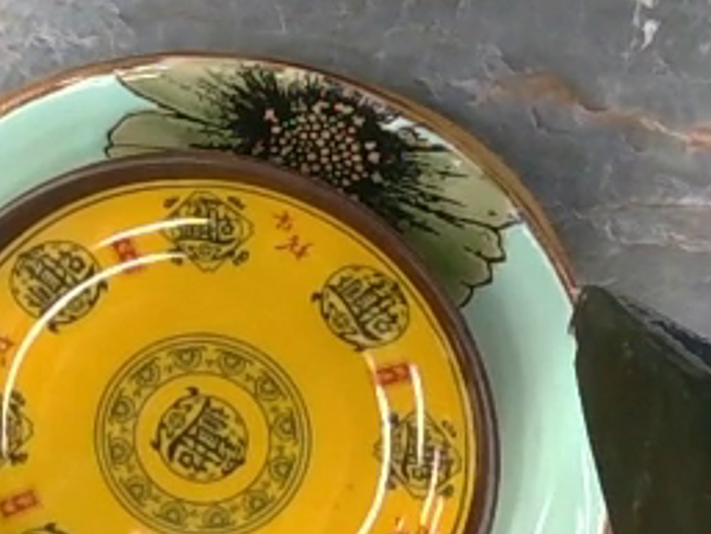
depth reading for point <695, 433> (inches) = 4.4
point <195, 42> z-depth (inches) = 11.1
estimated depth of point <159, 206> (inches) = 10.3
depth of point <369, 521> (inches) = 11.1
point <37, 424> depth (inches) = 10.9
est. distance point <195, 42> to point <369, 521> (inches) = 5.2
